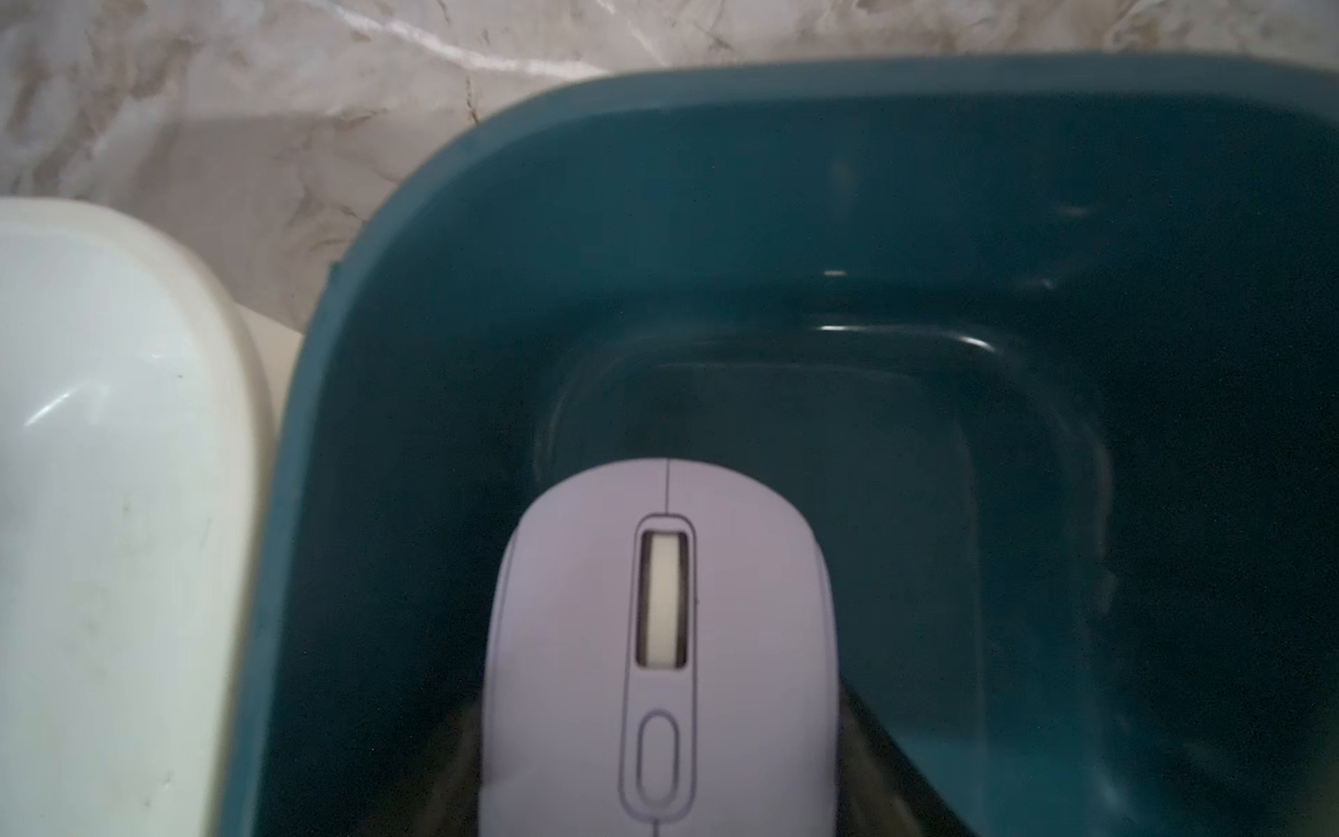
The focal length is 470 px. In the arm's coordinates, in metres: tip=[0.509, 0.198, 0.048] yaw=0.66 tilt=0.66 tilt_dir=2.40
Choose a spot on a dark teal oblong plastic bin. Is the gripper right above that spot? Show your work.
Dark teal oblong plastic bin: at (946, 396)
Where the gripper would land: (662, 684)
Gap right in the image ≈ 0.066 m
Gap up in the image ≈ 0.058 m
Image right, in the arm's axes = (cos(yaw), sin(yaw)) = (cos(0.66), sin(0.66)) = (0.790, 0.613)
Image up, in the arm's axes = (-sin(yaw), cos(yaw)) = (-0.613, 0.790)
Move = gap right × image right + gap up × image up = 0.066 × (0.790, 0.613) + 0.058 × (-0.613, 0.790) = (0.017, 0.086) m
New position = tip + move = (0.509, 0.198) + (0.017, 0.086) = (0.526, 0.284) m
Distance to move = √(0.017² + 0.086²) = 0.088 m
Lined up (within 0.02 m)? 0.088 ≥ 0.02, so no
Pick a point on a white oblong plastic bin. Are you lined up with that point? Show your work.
White oblong plastic bin: at (137, 423)
Where the gripper would land: (662, 684)
Gap right in the image ≈ -0.159 m
Gap up in the image ≈ 0.053 m
Image right, in the arm's axes = (cos(yaw), sin(yaw)) = (cos(0.66), sin(0.66)) = (0.790, 0.613)
Image up, in the arm's axes = (-sin(yaw), cos(yaw)) = (-0.613, 0.790)
Move = gap right × image right + gap up × image up = -0.159 × (0.790, 0.613) + 0.053 × (-0.613, 0.790) = (-0.158, -0.056) m
New position = tip + move = (0.509, 0.198) + (-0.158, -0.056) = (0.351, 0.142) m
Distance to move = √((-0.158)² + (-0.056)²) = 0.168 m
Lined up (within 0.02 m)? 0.168 ≥ 0.02, so no
